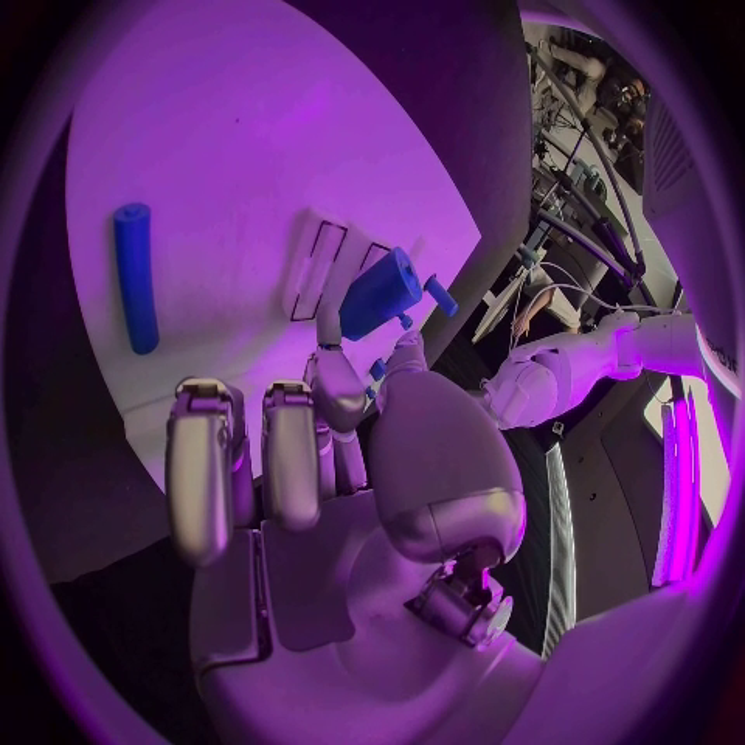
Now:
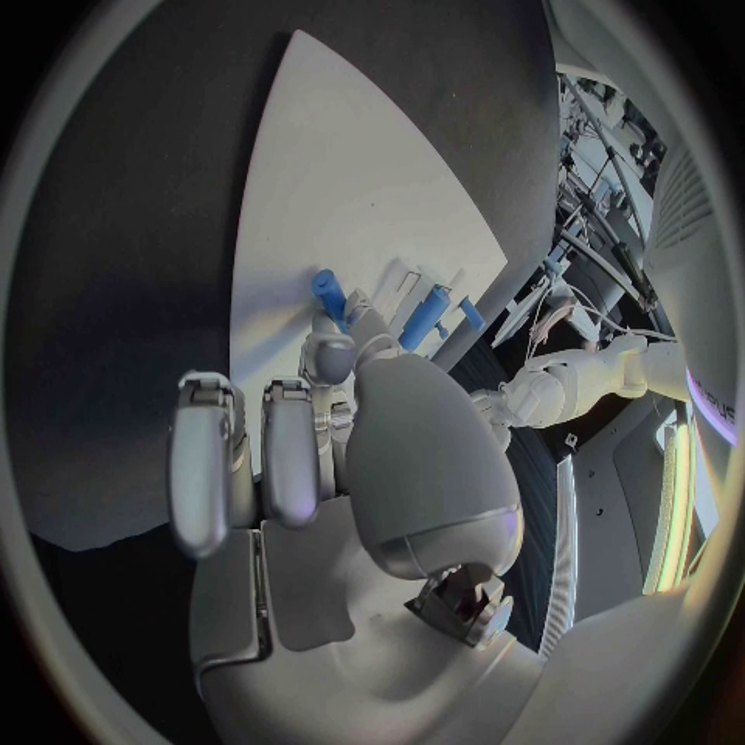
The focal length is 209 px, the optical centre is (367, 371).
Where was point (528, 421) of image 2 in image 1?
[518, 421]
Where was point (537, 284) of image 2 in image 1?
[515, 275]
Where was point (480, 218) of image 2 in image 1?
[438, 164]
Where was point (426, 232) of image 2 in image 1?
[351, 169]
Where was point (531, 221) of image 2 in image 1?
[506, 188]
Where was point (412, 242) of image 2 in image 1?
[330, 185]
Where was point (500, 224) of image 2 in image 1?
[468, 182]
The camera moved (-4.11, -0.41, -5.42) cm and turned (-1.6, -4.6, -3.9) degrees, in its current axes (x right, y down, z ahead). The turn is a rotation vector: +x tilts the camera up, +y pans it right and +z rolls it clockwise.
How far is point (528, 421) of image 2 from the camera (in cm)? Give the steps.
In image 1: (518, 421)
Lens distortion: too large to triangulate
Estimated depth ≈ 32.8 cm
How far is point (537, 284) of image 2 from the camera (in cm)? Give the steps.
In image 1: (515, 275)
Lens distortion: too large to triangulate
Estimated depth ≈ 126.4 cm
